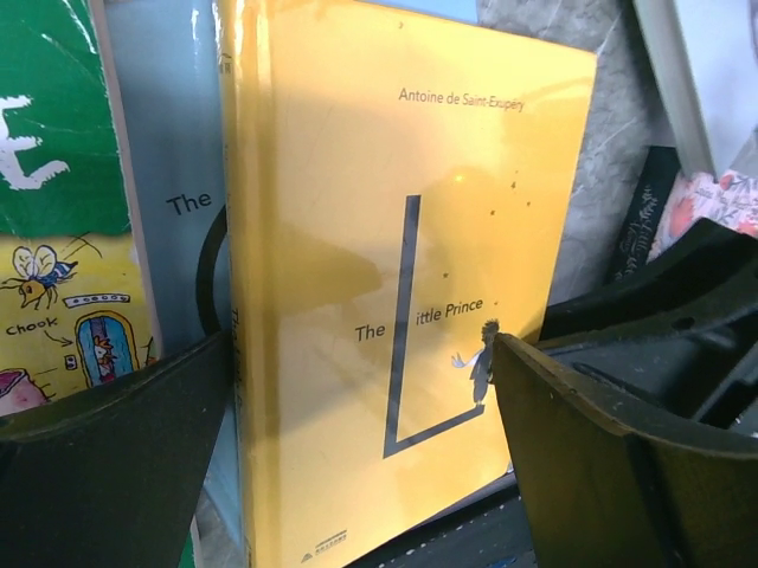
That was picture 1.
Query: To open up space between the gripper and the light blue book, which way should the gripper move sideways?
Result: Right
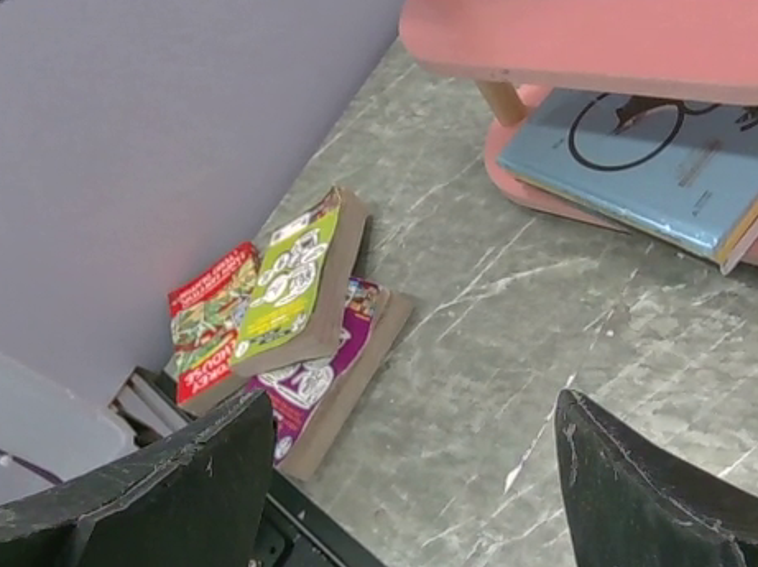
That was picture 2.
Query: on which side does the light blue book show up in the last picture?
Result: Right
